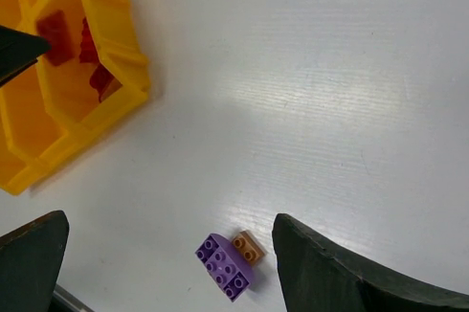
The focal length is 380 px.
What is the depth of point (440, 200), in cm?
27.7
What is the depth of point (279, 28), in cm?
35.6
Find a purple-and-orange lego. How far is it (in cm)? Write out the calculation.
Position in the image: (222, 259)
Opposite edges: (204, 240), (244, 288)
Size in the image = sqrt((244 - 204)^2 + (288 - 240)^2) = 62 px
Real size ≈ 6.1 cm
Depth = focal length * real size / size in the image = 380 * 6.1 / 62 = 37.4 cm
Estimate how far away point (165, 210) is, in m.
0.461
